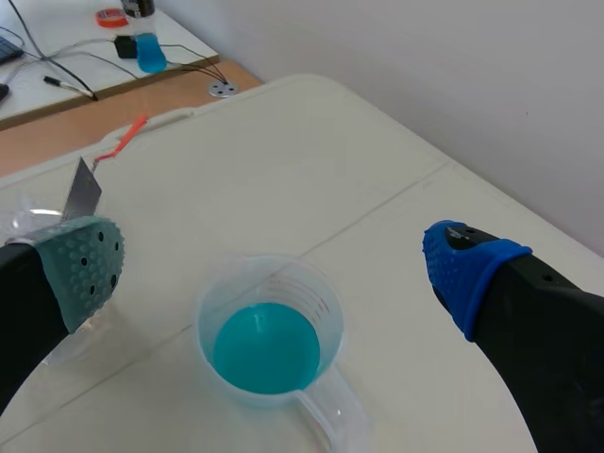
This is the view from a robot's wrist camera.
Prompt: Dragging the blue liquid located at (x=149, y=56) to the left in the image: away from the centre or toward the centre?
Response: Away from the centre.

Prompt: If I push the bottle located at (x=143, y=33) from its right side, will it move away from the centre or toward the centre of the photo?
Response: Away from the centre.

